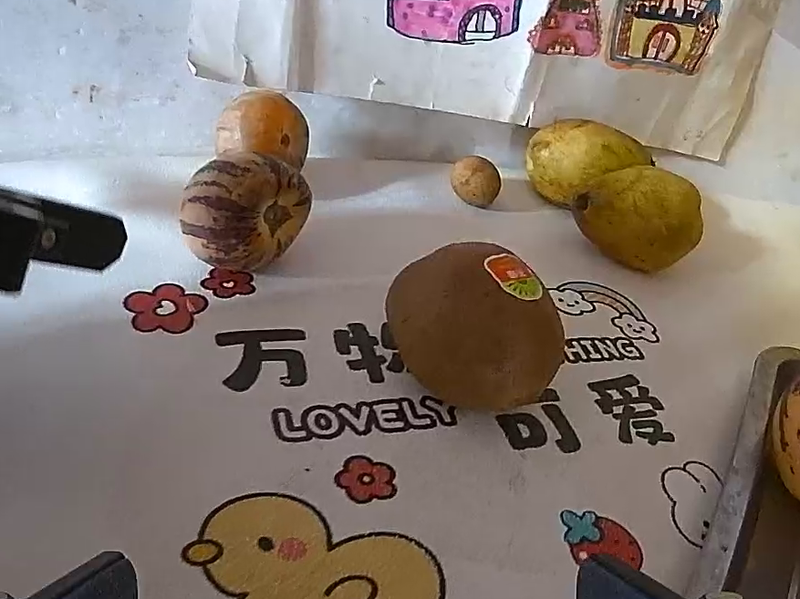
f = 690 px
How wide must the gripper open to fit around the kiwi at (x=472, y=319)?
1) 3 centimeters
2) 5 centimeters
=> 2)
depth from camera for the dull metal tray at (x=796, y=562)
1) 6 centimeters
2) 12 centimeters
3) 21 centimeters
4) 4 centimeters
=> 3)
